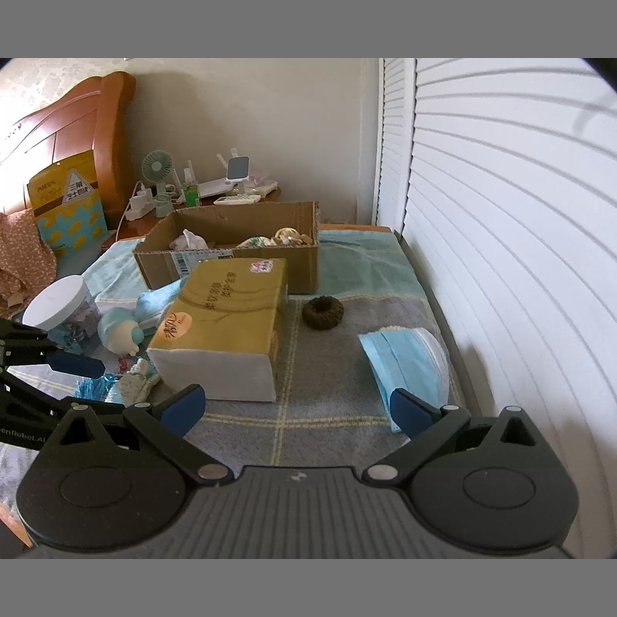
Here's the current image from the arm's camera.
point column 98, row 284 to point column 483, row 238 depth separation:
17.5 centimeters
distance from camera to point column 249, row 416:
21.8 centimeters
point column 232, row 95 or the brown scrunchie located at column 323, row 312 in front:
the brown scrunchie located at column 323, row 312
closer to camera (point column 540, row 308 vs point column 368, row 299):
point column 540, row 308
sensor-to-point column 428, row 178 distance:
33.9 centimeters
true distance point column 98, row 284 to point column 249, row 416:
36.7 centimeters
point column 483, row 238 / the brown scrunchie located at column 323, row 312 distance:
17.2 centimeters
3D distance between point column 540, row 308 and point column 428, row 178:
27.6 centimeters
